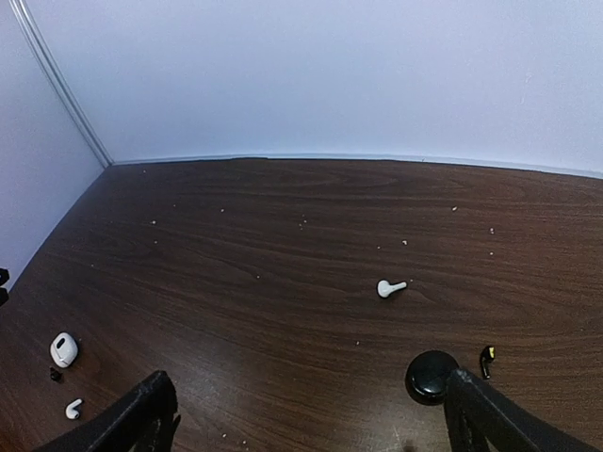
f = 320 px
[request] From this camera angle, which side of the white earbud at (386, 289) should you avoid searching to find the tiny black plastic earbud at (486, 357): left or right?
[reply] left
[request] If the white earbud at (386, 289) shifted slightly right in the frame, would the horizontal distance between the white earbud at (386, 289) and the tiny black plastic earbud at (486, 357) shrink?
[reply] yes
